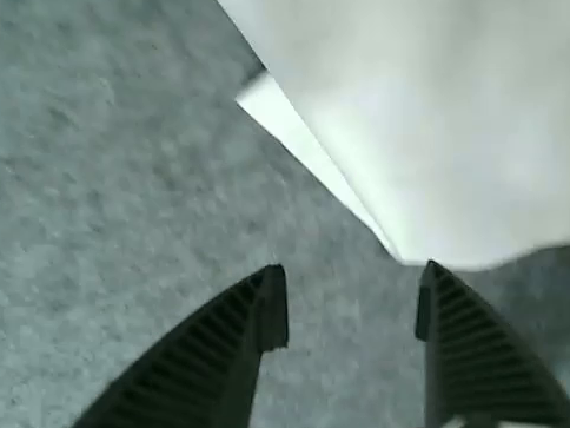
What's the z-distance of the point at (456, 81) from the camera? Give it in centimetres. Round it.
around 18cm
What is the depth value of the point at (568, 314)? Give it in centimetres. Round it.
around 22cm
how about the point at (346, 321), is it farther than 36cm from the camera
no
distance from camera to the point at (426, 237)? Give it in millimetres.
around 205mm
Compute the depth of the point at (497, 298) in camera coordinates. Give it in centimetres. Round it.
around 22cm
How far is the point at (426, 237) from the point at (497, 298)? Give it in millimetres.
around 45mm
